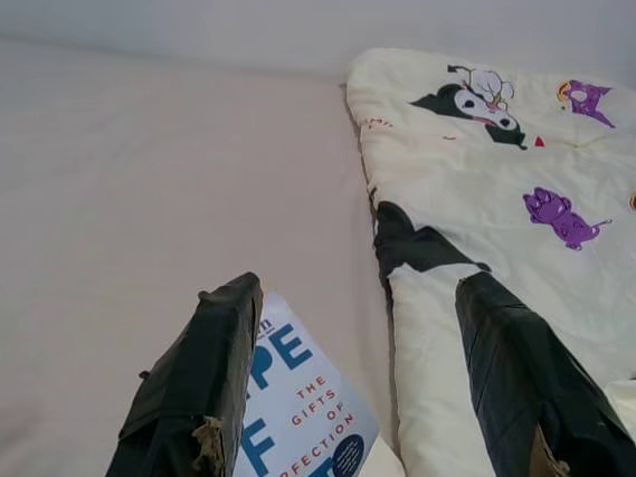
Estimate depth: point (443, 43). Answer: 87.3 cm.
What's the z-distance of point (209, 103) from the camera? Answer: 79.5 cm.
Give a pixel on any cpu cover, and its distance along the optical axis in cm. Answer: No cpu cover in view, so I can't say.
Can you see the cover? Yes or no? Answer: Yes.
